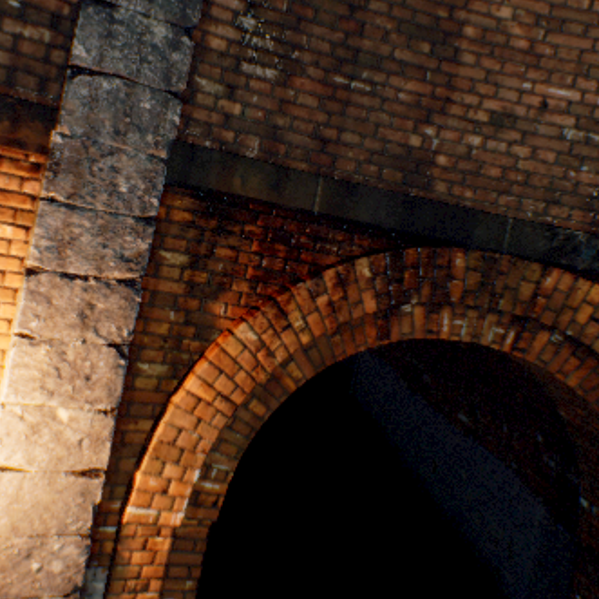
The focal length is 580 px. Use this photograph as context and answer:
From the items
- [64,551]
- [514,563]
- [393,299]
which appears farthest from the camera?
[514,563]

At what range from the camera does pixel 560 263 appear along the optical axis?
4.26 meters

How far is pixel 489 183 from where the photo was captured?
13.9ft

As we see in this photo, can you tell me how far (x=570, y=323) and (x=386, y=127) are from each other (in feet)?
6.15

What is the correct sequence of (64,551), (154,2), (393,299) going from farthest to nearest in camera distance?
(393,299)
(64,551)
(154,2)

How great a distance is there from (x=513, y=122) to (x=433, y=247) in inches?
42.9

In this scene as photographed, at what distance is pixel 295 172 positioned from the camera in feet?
12.3

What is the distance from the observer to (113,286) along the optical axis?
3.31m

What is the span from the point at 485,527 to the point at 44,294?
715 centimetres

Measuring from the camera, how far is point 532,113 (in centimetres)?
421

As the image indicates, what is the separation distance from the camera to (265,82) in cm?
367

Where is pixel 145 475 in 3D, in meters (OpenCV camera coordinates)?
(-0.98, 1.09, 3.69)

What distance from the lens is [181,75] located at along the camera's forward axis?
10.7 feet

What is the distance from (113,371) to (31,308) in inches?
24.3

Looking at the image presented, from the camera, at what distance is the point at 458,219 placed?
4117mm

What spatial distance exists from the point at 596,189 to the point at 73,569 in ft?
14.1

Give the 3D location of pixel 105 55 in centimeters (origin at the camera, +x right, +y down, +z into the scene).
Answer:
(-108, -137, 302)

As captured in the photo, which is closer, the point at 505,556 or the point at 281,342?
the point at 281,342

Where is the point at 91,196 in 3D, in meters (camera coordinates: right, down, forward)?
(-1.19, -0.59, 3.14)

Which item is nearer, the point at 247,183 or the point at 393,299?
the point at 247,183

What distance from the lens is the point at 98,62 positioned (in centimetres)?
301

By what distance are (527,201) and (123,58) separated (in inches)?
116

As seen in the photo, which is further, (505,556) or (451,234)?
(505,556)
